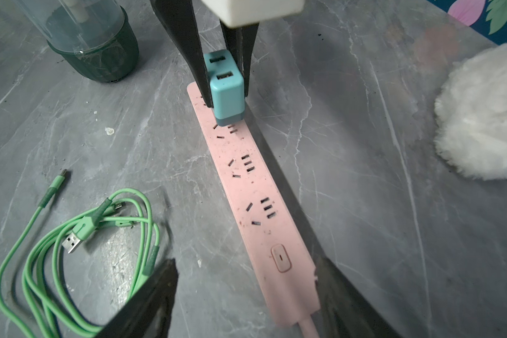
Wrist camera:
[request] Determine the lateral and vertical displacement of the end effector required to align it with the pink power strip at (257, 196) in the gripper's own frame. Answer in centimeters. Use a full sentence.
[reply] Aligning the claw with the pink power strip at (257, 196) in the gripper frame takes 1.4 centimeters to the right and 2.2 centimeters down.
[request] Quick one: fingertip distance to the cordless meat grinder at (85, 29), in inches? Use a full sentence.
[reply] The distance from the fingertips to the cordless meat grinder at (85, 29) is 10.4 inches.
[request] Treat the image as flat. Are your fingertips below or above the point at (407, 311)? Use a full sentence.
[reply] The fingertips appear above the point at (407, 311) in the image.
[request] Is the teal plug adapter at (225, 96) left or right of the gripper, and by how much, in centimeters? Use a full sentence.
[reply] With respect to the gripper tips, the lateral displacement of the teal plug adapter at (225, 96) is 1.2 centimeters to the left.
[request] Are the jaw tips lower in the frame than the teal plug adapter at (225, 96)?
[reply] Yes.
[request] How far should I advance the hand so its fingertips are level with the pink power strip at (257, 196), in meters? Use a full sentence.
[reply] The axial distance from the jaws to the pink power strip at (257, 196) is 0.079 meters.
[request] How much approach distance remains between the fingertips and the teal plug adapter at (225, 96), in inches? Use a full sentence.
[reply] The along-axis distance from the fingertips to the teal plug adapter at (225, 96) works out to 3.7 inches.
